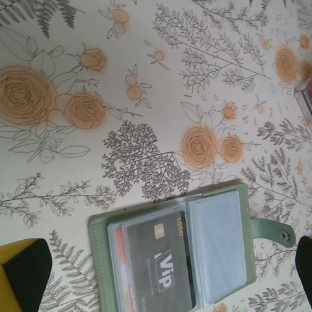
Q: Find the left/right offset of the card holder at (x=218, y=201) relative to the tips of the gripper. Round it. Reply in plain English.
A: 4 cm right to line up with the card holder at (x=218, y=201).
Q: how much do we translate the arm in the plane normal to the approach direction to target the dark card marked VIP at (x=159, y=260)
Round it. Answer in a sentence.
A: 1 cm left and 9 cm down should do it.
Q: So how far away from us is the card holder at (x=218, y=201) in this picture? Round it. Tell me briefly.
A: Around 24 cm.
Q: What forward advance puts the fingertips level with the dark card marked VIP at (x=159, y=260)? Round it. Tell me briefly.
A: 7 cm forward.
